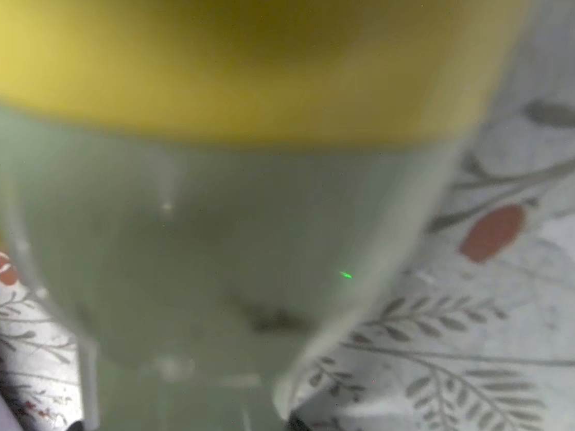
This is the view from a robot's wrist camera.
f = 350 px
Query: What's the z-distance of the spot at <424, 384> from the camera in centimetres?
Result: The spot at <424, 384> sits about 8.5 centimeters away.
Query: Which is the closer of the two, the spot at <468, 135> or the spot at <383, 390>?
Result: Should be the spot at <468, 135>.
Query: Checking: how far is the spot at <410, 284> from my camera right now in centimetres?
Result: Its depth is about 7.4 centimeters.
